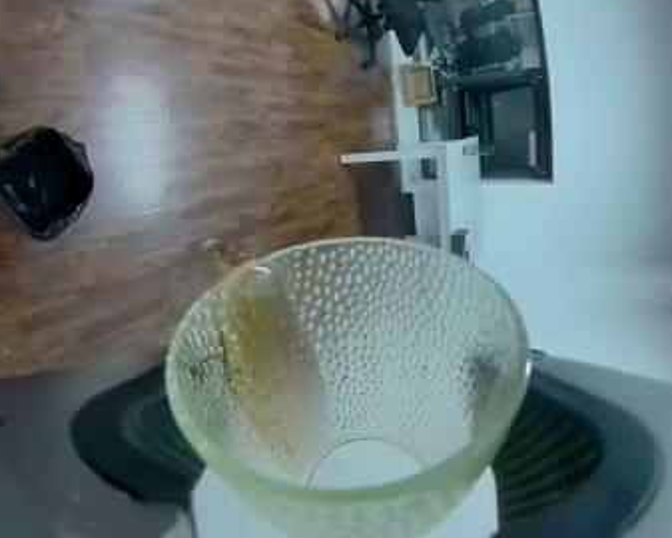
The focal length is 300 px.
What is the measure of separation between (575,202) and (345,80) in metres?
1.711

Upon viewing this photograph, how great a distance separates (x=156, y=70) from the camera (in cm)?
79.0

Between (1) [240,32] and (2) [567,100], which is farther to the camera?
(2) [567,100]

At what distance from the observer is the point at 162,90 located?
2.715 ft

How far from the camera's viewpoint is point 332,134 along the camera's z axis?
1.552 m

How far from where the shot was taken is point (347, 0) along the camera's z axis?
57.88 inches

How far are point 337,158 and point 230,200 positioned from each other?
74.4cm

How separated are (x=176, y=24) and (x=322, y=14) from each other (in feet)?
3.056

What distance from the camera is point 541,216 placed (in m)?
1.813

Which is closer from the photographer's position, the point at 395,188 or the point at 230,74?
the point at 230,74

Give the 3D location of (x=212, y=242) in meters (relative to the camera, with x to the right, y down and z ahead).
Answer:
(-0.465, -0.090, 1.102)

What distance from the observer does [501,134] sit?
2.009m

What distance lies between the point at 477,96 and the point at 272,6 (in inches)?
68.65

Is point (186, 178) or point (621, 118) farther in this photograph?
point (621, 118)

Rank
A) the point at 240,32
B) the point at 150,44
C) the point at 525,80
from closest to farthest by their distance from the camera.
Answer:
1. the point at 150,44
2. the point at 240,32
3. the point at 525,80

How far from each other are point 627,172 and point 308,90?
80.27 inches

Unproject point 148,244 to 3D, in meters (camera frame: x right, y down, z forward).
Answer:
(-0.613, -0.060, 0.913)

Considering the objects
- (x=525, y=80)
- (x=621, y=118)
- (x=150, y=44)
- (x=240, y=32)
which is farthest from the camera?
(x=525, y=80)

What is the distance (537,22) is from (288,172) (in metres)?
2.040

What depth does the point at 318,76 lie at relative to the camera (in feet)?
4.554

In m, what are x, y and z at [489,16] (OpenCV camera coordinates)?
(1.197, -1.878, 1.632)

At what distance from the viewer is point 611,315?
4.456 feet

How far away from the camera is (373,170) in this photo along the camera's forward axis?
1.945 metres
